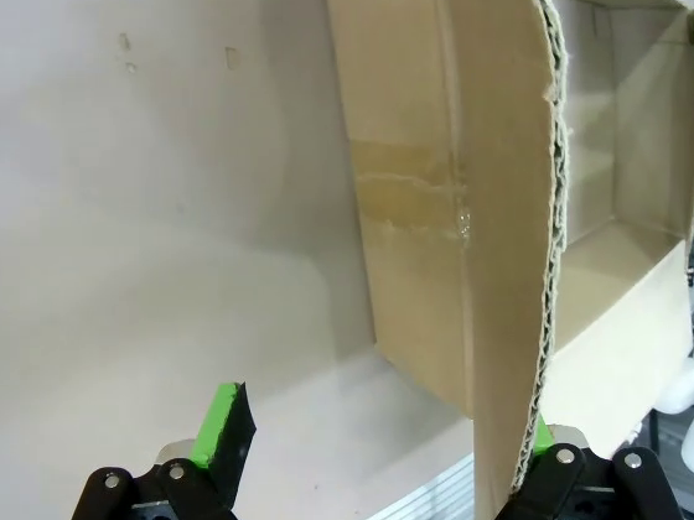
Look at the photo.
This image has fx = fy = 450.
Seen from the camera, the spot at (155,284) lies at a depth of 23.0 centimeters.
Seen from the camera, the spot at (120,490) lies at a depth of 8.4 centimeters.
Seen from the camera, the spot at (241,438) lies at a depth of 12.3 centimeters.
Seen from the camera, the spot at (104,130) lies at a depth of 19.4 centimeters.
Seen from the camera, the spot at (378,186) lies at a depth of 24.8 centimeters.
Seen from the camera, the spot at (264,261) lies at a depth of 26.1 centimeters.
